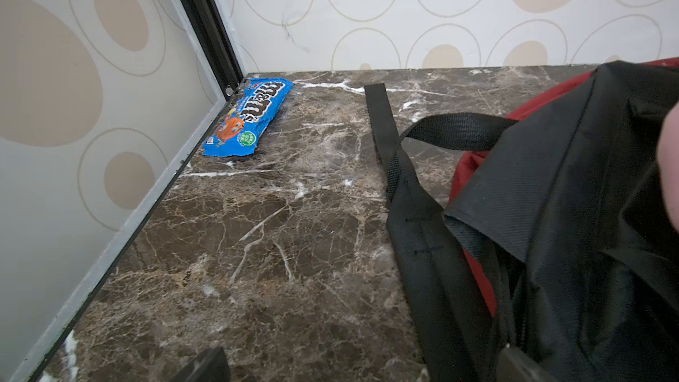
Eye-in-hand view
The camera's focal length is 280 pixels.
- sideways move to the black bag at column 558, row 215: 99 mm to the right.
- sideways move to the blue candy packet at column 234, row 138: 129 mm to the left.
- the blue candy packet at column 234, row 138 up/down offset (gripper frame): 14 mm up.
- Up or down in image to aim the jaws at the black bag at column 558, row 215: Up.
